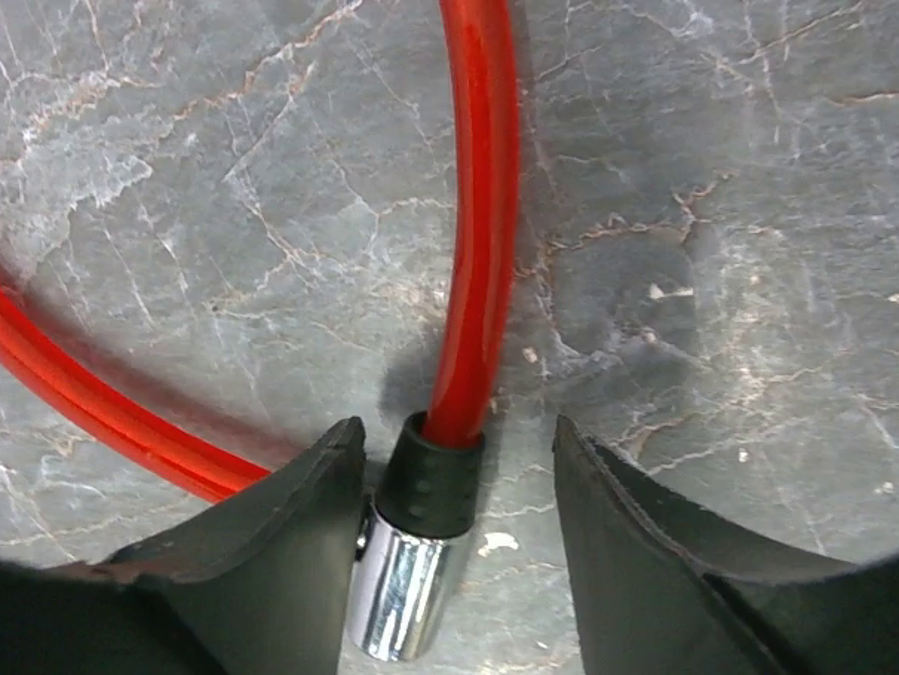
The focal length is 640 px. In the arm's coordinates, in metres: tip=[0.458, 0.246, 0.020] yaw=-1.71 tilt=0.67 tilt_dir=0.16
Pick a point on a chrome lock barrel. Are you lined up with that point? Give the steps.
Chrome lock barrel: pixel (408, 580)
Spot straight below the gripper: (459, 432)
Error right in the image ≈ -0.010 m
Error up in the image ≈ -0.034 m
Image right, in the arm's axes = (cos(yaw), sin(yaw)) = (cos(-1.71), sin(-1.71)) = (-0.139, -0.990)
Image up, in the arm's axes = (-sin(yaw), cos(yaw)) = (0.990, -0.139)
Move = error right * image right + error up * image up = -0.010 * (-0.139, -0.990) + (-0.034) * (0.990, -0.139) = (-0.032, 0.015) m
Target = tip + move = (0.458, 0.246) + (-0.032, 0.015) = (0.426, 0.261) m
Distance to move = sqrt((-0.032)^2 + 0.015^2) = 0.035 m
Lined up (within 0.02 m)? 0.035 >= 0.02, so no
